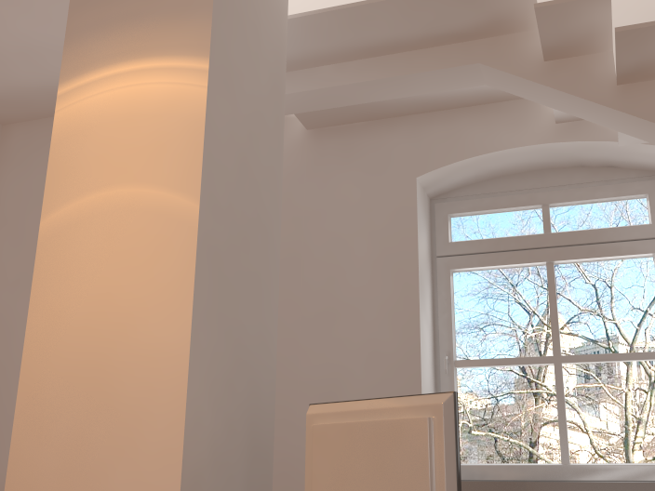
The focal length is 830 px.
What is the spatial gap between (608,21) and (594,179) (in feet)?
4.22

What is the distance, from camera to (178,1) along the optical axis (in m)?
2.99

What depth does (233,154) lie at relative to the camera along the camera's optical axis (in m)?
2.99

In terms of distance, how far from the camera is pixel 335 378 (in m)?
4.39

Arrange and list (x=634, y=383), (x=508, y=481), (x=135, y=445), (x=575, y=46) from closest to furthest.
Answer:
(x=135, y=445) → (x=575, y=46) → (x=508, y=481) → (x=634, y=383)

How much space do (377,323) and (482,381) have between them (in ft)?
6.93

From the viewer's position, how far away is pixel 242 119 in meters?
3.09

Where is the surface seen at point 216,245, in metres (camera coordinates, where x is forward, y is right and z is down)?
(2.79, -0.38, 0.00)

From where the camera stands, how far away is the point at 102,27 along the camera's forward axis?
3079 millimetres

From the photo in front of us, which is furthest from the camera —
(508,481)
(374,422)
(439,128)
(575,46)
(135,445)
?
(439,128)

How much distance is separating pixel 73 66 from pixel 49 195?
52 centimetres

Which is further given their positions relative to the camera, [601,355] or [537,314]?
[537,314]

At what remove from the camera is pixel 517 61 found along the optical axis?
385 centimetres

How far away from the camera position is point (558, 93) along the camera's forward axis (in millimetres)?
3776

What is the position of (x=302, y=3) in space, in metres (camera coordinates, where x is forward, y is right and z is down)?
(5.21, -0.16, -1.54)

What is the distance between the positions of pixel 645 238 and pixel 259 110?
2325 millimetres

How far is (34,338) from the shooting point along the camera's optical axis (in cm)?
275

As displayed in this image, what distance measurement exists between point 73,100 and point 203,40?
0.54 metres

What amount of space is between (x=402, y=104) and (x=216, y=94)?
1.90 metres

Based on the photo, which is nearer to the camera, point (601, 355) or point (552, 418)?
point (601, 355)

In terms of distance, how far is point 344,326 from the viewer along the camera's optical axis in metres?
4.46

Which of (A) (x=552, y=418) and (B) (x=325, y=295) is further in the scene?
(A) (x=552, y=418)

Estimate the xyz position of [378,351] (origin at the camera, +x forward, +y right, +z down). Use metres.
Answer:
(4.36, 0.27, 0.56)
